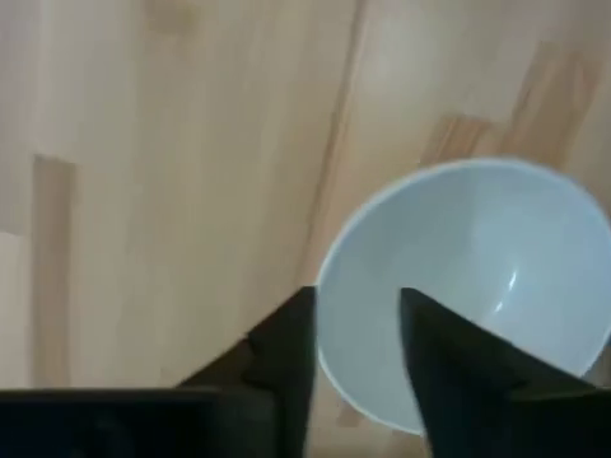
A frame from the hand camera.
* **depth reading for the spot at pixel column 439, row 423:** 77 mm
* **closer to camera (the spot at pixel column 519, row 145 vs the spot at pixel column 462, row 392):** the spot at pixel column 462, row 392
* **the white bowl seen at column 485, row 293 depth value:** 261 mm
